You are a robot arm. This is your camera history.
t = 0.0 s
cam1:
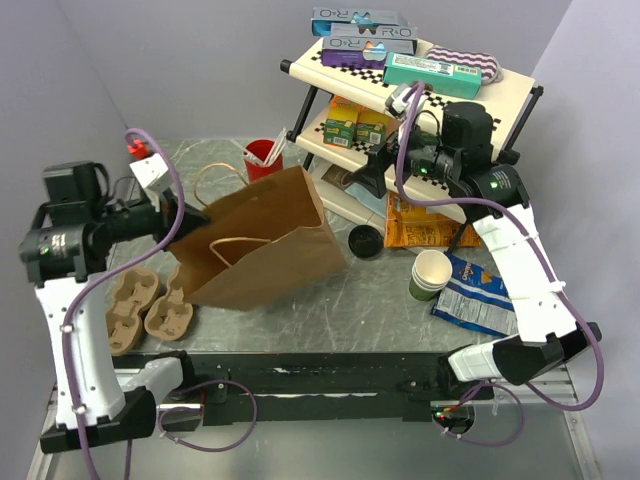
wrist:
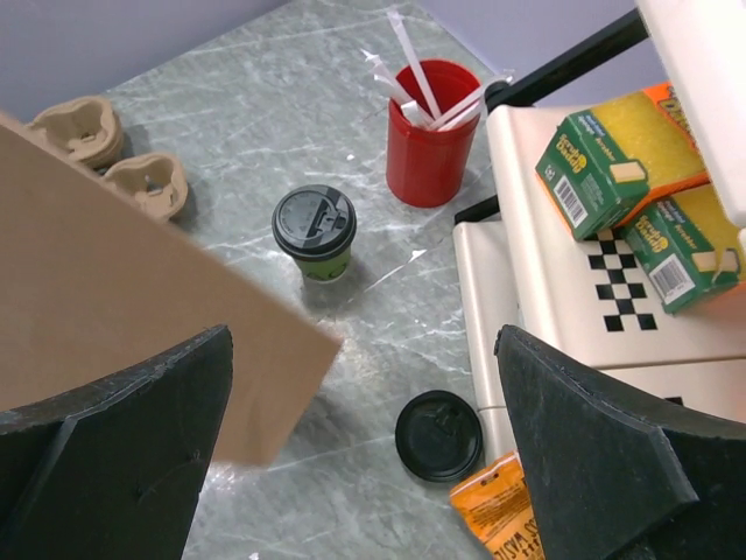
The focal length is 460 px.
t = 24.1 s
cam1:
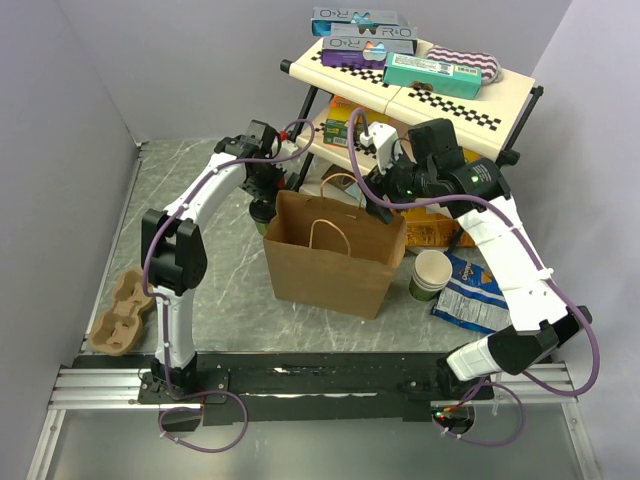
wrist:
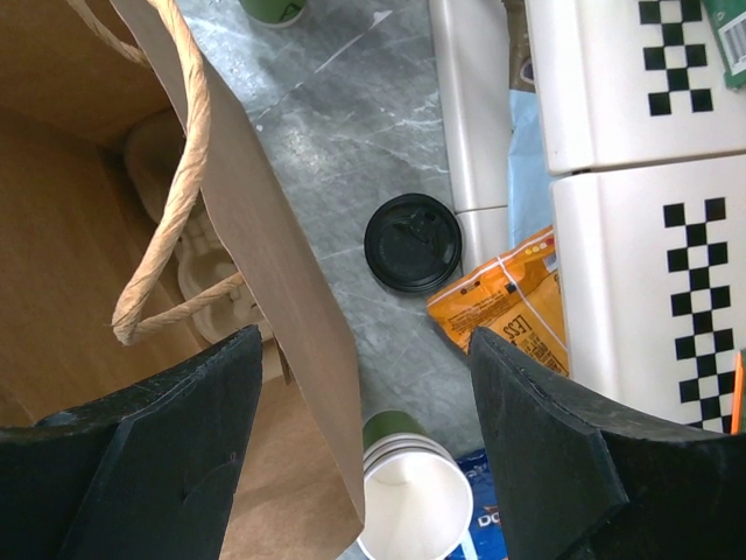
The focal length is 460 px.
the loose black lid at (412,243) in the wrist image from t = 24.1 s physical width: 3.7 in
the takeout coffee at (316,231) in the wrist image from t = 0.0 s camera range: 18.9 in
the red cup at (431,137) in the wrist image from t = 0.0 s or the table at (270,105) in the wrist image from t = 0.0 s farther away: the table
